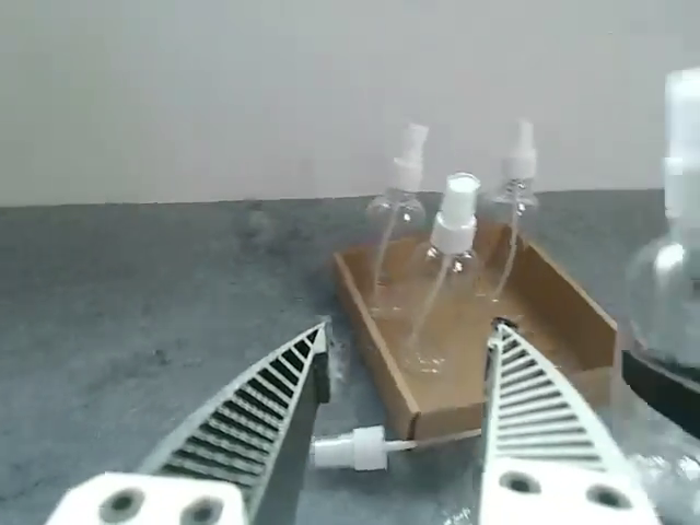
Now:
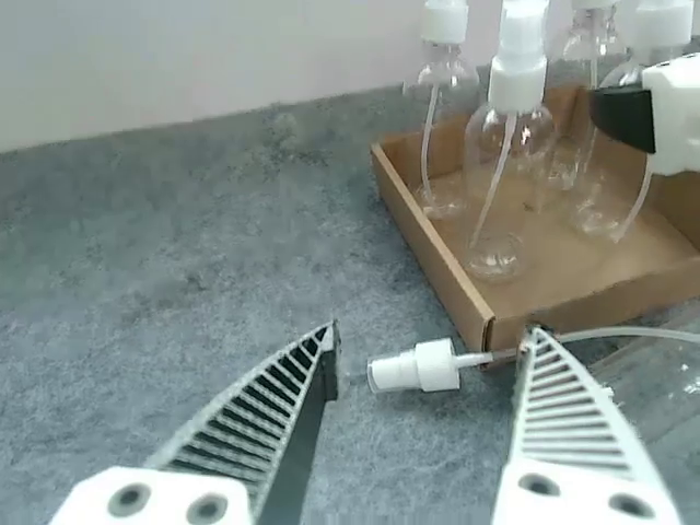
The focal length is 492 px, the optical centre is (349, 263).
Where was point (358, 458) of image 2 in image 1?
out of view
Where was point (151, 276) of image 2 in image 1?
[119, 346]
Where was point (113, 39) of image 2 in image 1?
[113, 130]
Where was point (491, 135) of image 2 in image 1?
[430, 266]
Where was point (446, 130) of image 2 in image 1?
[395, 247]
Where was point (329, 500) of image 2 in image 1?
out of view
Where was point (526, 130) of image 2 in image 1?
[458, 264]
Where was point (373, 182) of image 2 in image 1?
[330, 280]
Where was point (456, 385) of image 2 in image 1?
[384, 466]
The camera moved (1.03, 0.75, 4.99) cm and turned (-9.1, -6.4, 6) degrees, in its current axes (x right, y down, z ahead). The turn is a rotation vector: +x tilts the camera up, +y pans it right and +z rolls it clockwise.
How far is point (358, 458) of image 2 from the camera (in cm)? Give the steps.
Same point in image 1: out of view, so can't triangulate
Estimated depth ~ 21.8 cm
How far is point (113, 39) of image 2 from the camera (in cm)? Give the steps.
Same point in image 1: (113, 130)
Lens distortion: small
Without the rotation = (113, 130) rotated by (9.1, 6.4, -6) degrees = (151, 74)
Disparity in x = 151 - 113 = 38 px
Pixels from centre = 151 - 349 = -198 px
Depth = (focal length * move right - pixels from centre * move ahead) / disparity = (492 * 1.03 - (-198) * 4.99) / 38 = (506.76 - (-988.02)) / 38 = 1494.78 / 38 = 39.3 cm
